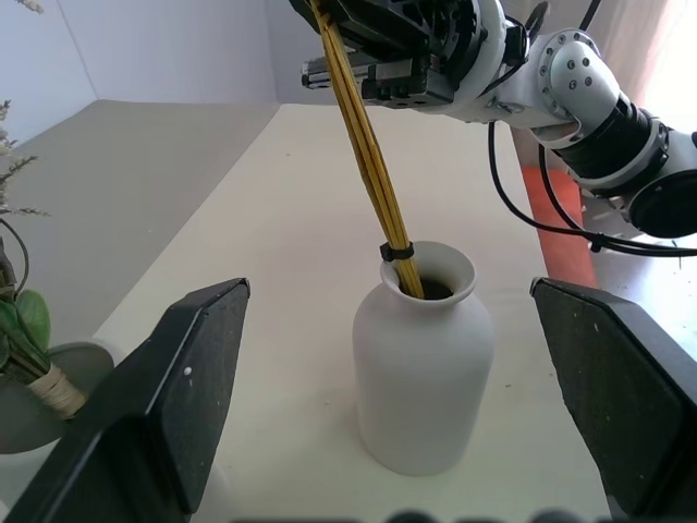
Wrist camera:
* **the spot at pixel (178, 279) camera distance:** 416 mm.
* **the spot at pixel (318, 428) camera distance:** 292 mm.
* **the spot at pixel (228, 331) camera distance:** 88 mm.
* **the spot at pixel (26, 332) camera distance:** 164 mm.
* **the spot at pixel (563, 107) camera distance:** 267 mm.
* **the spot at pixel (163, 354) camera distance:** 66 mm.
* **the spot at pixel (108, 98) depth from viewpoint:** 869 mm.
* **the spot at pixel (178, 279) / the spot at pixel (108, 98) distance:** 662 mm.
